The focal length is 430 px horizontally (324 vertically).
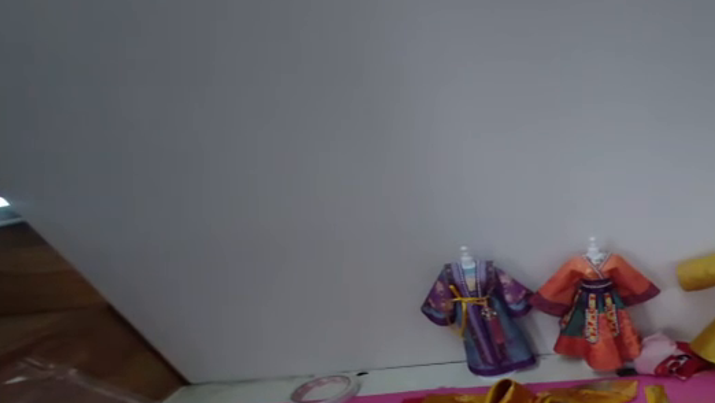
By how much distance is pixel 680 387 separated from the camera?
40.3 centimetres

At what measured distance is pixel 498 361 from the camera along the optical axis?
1.879ft

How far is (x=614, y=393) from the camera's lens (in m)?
0.431

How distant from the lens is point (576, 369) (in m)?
0.550

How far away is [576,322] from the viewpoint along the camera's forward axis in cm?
53.7

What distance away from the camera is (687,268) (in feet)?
1.511
